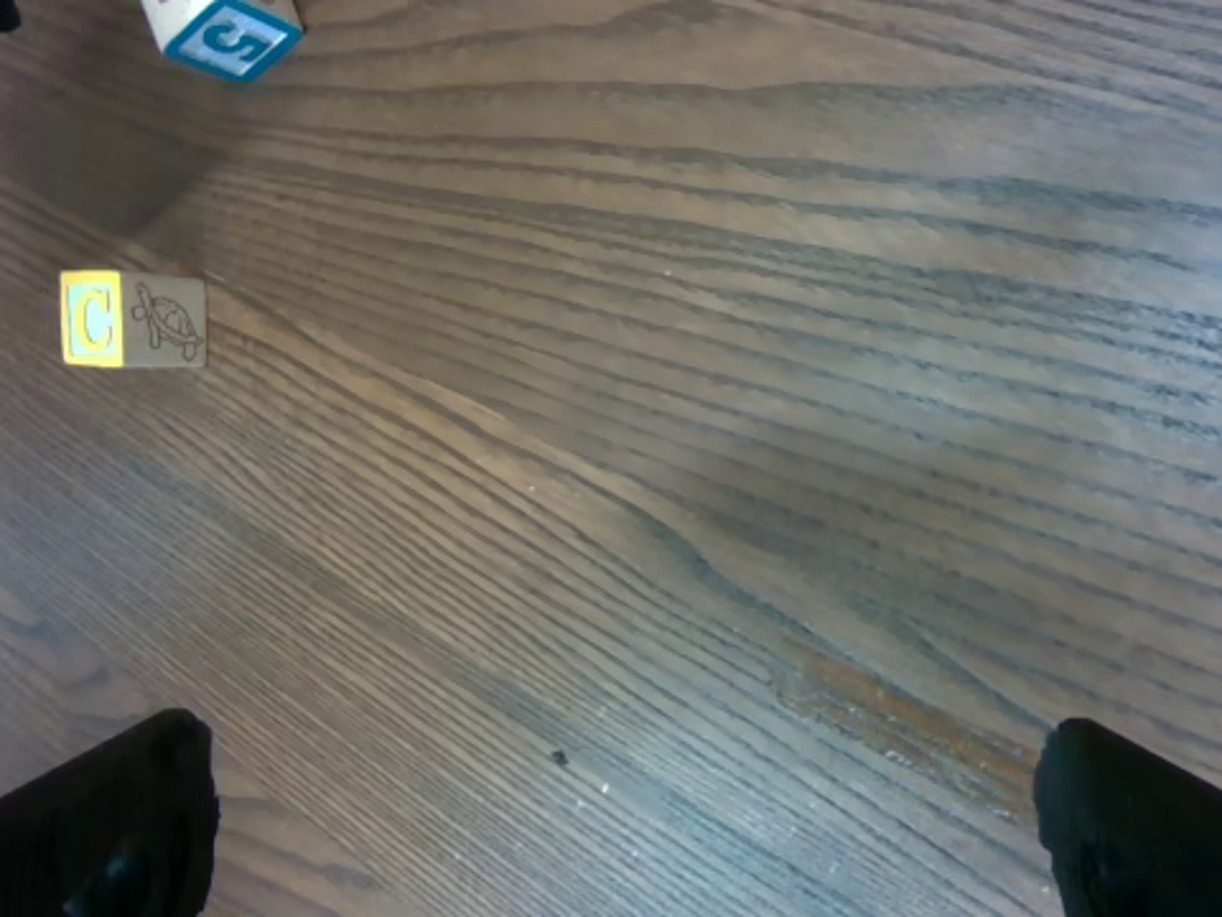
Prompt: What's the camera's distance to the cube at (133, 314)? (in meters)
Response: 0.256 meters.

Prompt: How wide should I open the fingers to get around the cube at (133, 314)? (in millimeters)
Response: 28 millimeters.

